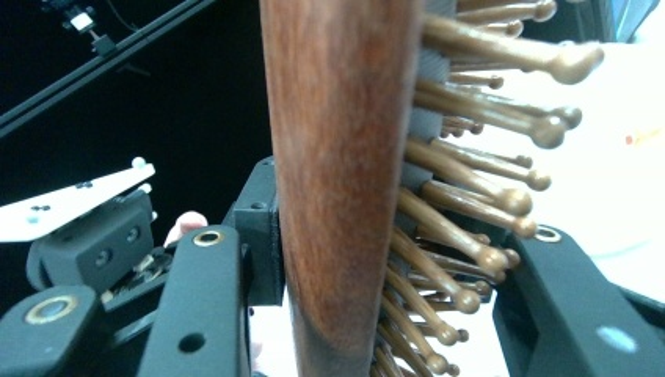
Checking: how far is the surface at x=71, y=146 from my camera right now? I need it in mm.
around 972 mm
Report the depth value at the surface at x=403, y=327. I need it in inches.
around 3.0 in
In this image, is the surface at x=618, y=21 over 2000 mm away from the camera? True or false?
false
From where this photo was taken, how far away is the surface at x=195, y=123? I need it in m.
around 1.131 m
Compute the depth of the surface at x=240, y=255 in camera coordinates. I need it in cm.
around 7.2 cm
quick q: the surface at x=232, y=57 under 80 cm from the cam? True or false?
false
